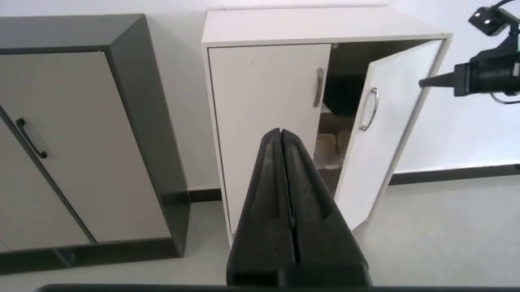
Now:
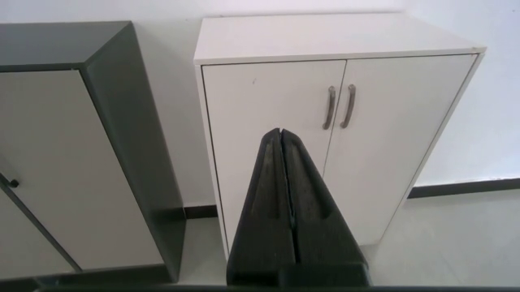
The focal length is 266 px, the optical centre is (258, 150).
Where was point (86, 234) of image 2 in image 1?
[102, 206]
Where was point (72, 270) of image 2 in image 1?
[88, 241]
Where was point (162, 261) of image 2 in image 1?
[169, 235]
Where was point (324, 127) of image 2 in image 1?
[314, 105]
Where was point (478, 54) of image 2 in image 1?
[444, 39]
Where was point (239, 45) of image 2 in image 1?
[239, 32]
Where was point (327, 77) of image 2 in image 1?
[315, 59]
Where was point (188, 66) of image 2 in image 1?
[193, 55]
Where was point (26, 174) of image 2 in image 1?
[54, 148]
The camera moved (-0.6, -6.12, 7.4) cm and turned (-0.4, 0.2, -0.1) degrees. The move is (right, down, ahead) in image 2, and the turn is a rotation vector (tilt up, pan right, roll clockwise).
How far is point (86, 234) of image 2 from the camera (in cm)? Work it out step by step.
Same point in image 1: (102, 206)
Lens distortion: small
With the camera's turn undone = (102, 206) rotated by (0.4, -0.2, 0.1) degrees = (101, 204)
Parallax in y = 204 - 234 = -30 px
Pixels from centre = 204 - 150 = 54 px
Depth = (focal length × move down - pixels from centre × move ahead) / parallax = (266 × (-6.12) - 54 × 7.4) / (-30) = (-1627.92 - 399.6) / (-30) = -2027.52 / (-30) = 67.6 cm
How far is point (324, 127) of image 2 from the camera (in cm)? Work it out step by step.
Same point in image 1: (314, 105)
Lens distortion: small
With the camera's turn undone = (314, 105) rotated by (0.4, -0.2, 0.1) degrees = (313, 103)
Parallax in y = 103 - 127 = -24 px
Pixels from centre = 103 - 150 = -47 px
Depth = (focal length × move down - pixels from centre × move ahead) / parallax = (266 × (-6.12) - (-47) × 7.4) / (-24) = (-1627.92 - (-347.8)) / (-24) = -1280.12 / (-24) = 53.3 cm
